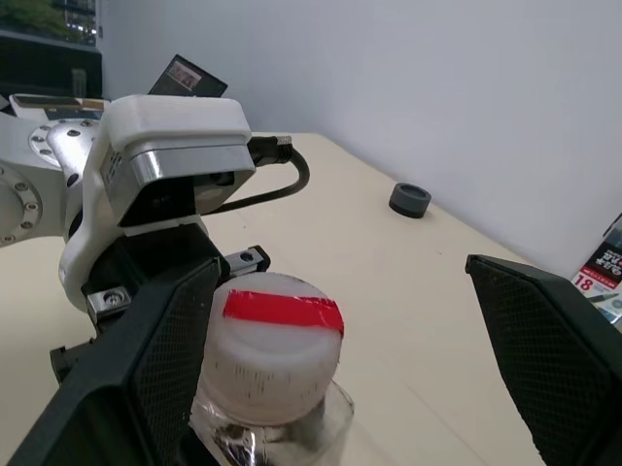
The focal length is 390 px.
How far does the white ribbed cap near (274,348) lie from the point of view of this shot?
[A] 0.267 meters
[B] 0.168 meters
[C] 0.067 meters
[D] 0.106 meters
D

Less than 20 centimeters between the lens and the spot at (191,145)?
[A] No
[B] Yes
B

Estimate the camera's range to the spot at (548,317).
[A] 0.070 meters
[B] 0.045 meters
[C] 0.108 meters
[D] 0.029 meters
A

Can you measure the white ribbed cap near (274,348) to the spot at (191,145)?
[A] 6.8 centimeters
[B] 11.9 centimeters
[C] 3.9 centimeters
A

